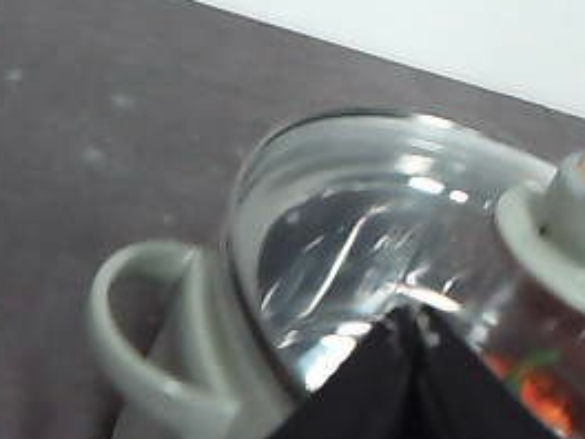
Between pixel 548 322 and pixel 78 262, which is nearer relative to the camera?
pixel 548 322

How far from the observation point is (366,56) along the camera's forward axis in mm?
871

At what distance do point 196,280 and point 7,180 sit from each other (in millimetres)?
247

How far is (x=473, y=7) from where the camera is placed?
2.921 feet

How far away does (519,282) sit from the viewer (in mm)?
328

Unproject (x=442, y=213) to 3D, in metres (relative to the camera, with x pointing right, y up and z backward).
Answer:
(0.064, 0.002, -0.431)

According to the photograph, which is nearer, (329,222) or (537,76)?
(329,222)

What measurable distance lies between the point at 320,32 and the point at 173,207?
0.351 meters

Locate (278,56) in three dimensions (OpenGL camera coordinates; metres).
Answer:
(-0.012, 0.130, -0.801)

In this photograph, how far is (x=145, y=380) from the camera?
0.943ft

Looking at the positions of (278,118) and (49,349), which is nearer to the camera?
(49,349)

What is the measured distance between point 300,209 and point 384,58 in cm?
52.1

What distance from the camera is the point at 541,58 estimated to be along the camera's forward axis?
3.071 feet

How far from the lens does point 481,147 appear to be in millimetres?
442

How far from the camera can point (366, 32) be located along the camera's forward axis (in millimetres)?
888

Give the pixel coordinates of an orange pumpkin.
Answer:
(539, 391)

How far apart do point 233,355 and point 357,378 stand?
0.191 m

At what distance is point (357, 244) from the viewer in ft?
1.373
